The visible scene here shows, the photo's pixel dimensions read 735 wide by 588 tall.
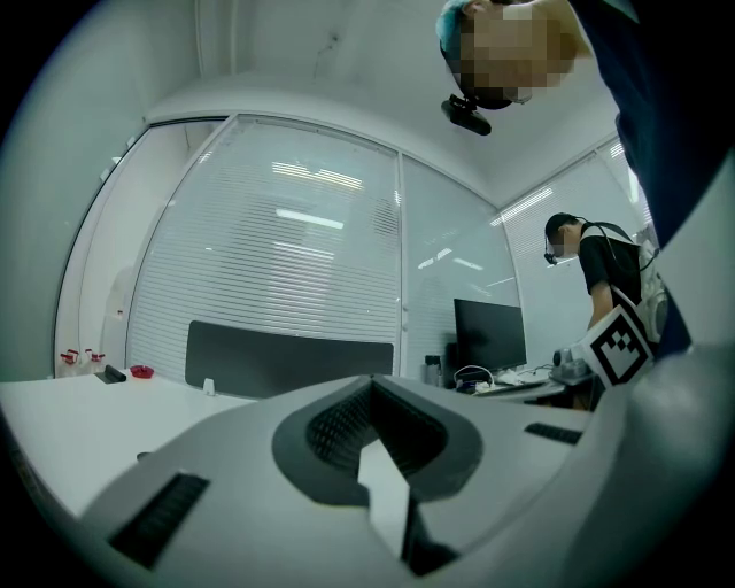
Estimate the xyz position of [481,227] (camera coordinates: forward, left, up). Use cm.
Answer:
(130.5, -99.7, 57.3)

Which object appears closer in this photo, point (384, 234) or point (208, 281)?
point (208, 281)

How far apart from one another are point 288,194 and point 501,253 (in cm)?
173.7

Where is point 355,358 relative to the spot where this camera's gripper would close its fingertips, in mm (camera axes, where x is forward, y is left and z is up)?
(537, 58, -204)

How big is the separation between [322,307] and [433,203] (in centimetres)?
104.7

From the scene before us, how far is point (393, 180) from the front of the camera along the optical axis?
1.028 meters

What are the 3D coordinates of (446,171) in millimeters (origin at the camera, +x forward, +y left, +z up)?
(1285, -700, 1093)

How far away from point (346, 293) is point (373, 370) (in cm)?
34.2

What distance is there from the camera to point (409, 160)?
116.0 centimetres

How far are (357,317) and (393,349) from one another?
206 mm

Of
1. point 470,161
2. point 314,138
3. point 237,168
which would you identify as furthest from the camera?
point 470,161

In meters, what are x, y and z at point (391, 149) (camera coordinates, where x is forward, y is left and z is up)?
(1.103, -0.177, 1.109)

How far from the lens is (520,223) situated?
4.428ft

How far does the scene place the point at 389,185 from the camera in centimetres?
100.2

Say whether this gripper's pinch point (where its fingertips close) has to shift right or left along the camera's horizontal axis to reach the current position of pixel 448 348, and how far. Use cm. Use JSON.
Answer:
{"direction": "right", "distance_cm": 39.9}

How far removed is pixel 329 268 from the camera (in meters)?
0.736

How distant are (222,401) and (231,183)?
3.153ft

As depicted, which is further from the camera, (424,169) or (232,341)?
(424,169)

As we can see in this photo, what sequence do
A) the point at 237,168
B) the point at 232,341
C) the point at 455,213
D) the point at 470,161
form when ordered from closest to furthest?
the point at 232,341 → the point at 237,168 → the point at 455,213 → the point at 470,161

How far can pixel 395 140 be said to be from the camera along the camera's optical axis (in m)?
1.169

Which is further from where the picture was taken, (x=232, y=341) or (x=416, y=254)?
(x=416, y=254)

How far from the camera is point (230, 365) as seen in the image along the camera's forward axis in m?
0.482

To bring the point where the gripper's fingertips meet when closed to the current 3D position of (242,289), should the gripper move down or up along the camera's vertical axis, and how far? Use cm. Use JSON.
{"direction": "up", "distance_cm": 6.5}

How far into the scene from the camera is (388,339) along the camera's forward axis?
75.9cm

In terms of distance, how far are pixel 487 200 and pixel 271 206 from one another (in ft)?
6.473

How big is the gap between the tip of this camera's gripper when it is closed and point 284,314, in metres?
0.618

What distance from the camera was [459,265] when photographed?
1.057 meters
